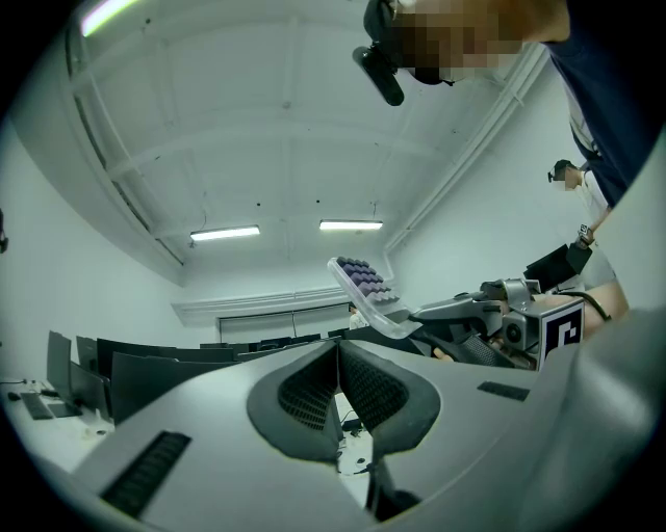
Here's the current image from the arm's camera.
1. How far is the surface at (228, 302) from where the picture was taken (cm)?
It's 268.2cm away.
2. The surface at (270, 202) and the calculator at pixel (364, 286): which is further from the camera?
the surface at (270, 202)
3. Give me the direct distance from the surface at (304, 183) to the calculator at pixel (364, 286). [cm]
Estimated: 257.4cm.
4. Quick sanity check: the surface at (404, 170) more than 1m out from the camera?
yes
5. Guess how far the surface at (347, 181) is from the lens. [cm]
242.1cm from the camera.
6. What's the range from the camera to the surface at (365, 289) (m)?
Approximately 0.187m.
